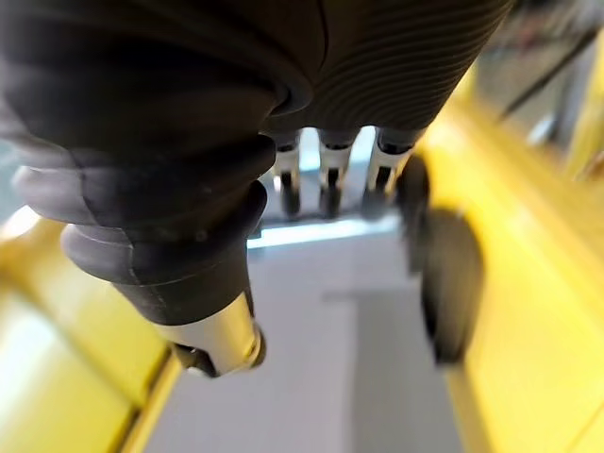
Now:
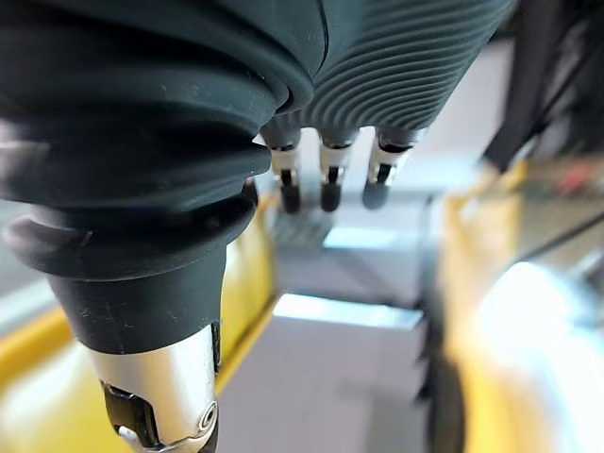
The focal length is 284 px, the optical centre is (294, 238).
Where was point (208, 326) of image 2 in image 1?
on the gripper
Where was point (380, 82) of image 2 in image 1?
on the gripper
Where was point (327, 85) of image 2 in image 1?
on the gripper
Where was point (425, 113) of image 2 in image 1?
on the gripper
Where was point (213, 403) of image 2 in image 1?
on the gripper
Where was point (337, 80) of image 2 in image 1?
on the gripper
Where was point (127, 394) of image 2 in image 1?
on the gripper
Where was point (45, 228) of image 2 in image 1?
on the gripper
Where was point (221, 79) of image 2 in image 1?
on the gripper
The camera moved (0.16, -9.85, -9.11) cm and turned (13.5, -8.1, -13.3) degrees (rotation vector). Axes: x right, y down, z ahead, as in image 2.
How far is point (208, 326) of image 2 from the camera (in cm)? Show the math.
In image 1: it moves with the camera, so can't triangulate
Estimated depth ~ 8.3 cm
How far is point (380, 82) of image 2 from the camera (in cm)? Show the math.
In image 1: it moves with the camera, so can't triangulate
Estimated depth ~ 7.7 cm
